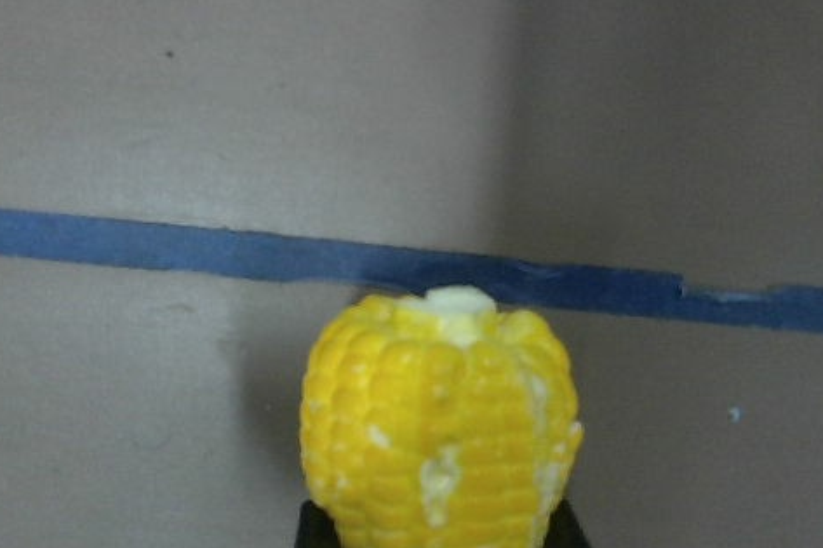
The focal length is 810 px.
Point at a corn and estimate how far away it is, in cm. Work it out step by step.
Location: (441, 435)
Edges: (307, 481), (564, 481)
Span in the image = 564 - 307 = 257 px
True span ~ 4.2 cm
Depth = focal length * true span / span in the image = 810 * 4.2 / 257 = 13.2 cm
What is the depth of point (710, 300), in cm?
17.2
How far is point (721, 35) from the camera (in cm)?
16.3
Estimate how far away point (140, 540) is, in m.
0.181
